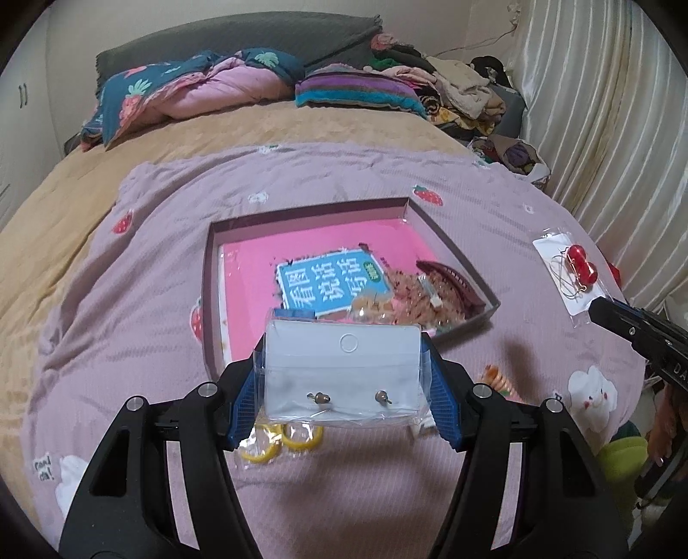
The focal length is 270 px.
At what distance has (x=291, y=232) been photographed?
366 mm

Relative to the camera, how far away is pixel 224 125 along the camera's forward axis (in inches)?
29.62

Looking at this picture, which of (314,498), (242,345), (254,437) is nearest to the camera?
(314,498)

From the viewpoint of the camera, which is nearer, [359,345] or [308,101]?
[359,345]

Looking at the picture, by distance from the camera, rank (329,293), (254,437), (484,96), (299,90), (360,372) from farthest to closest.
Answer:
(484,96)
(299,90)
(329,293)
(254,437)
(360,372)

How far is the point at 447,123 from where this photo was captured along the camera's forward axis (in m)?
1.425

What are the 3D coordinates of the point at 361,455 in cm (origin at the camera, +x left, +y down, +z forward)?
(-1.5, 15.0, 18.3)

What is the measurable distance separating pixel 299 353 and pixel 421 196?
44.4 cm

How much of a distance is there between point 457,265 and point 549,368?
0.189 metres

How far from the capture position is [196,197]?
0.398m

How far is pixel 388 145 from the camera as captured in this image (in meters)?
0.684

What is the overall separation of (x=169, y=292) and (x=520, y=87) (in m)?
2.243

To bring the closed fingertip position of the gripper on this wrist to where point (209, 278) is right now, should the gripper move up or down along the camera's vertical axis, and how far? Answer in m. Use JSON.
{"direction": "up", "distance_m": 0.030}

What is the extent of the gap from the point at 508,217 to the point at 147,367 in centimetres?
63.7

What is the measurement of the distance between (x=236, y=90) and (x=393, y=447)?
127.6 cm

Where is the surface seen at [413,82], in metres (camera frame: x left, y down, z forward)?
(-0.428, -1.161, 1.259)

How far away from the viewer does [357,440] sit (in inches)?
7.57

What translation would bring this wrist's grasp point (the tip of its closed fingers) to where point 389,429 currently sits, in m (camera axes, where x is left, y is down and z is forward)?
(-0.040, 0.101, 0.070)

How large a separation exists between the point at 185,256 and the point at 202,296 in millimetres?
105

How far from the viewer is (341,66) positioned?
112.4cm

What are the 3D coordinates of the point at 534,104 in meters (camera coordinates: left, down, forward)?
(-1.323, -1.173, 1.181)

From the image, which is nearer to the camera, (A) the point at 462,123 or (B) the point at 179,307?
(B) the point at 179,307

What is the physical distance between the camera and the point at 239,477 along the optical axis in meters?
0.155

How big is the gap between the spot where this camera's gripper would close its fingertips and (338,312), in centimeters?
15.1

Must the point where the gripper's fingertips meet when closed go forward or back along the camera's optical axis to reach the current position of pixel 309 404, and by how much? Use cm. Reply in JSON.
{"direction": "back", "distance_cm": 4.1}

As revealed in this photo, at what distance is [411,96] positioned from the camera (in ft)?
3.348

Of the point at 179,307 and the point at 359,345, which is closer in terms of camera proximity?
the point at 359,345
